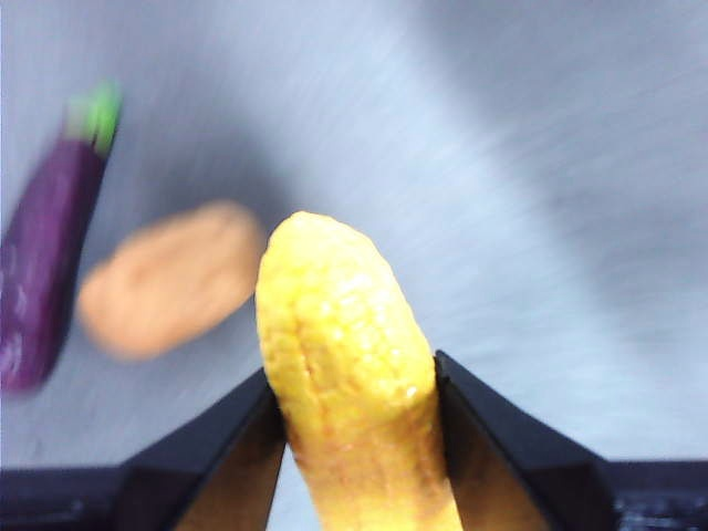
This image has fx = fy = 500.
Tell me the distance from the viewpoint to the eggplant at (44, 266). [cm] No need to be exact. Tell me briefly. 25cm.
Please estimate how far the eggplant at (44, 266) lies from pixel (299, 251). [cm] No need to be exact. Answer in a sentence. I get 19cm.
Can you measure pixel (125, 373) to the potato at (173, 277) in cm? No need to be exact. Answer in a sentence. I'd say 8cm.
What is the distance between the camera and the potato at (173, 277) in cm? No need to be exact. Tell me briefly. Around 24cm.
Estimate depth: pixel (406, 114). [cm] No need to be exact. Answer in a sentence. It's 34cm away.
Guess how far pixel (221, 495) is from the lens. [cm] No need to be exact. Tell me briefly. 11cm, roughly.
